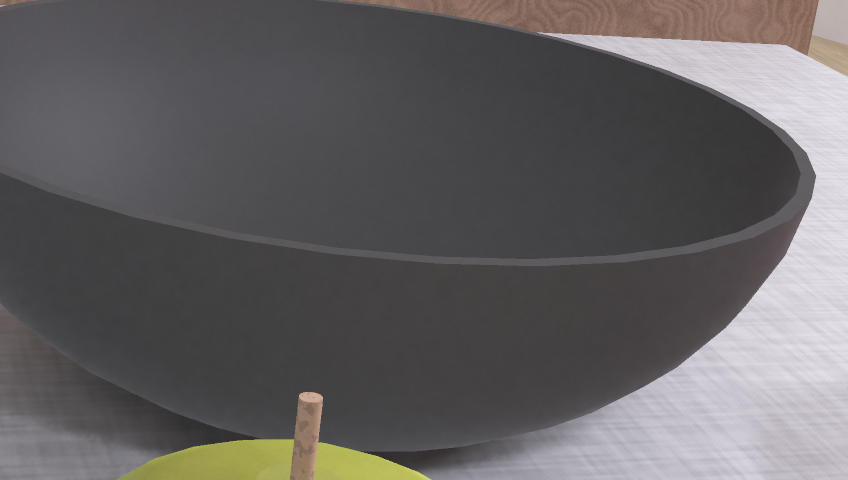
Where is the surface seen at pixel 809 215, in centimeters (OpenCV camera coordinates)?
(11.5, -0.7, 50.2)

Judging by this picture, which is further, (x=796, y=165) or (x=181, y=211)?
(x=181, y=211)

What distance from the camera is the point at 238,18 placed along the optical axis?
41.7 centimetres

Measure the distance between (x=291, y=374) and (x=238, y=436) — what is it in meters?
0.055

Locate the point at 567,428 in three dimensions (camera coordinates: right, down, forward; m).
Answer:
(0.029, 0.038, 0.343)

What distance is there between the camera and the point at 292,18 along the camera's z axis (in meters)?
0.421

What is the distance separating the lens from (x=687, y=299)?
0.283 m

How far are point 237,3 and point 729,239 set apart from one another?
0.174 metres

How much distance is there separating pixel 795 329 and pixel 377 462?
24.4 centimetres

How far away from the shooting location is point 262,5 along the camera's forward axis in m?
0.419

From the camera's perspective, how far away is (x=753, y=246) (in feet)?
0.953

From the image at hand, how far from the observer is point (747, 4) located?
2.360 feet

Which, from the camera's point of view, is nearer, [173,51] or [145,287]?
[145,287]

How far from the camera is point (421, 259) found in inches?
10.13

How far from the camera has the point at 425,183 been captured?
16.41 inches

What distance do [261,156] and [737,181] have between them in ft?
0.390

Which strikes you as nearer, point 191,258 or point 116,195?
point 191,258
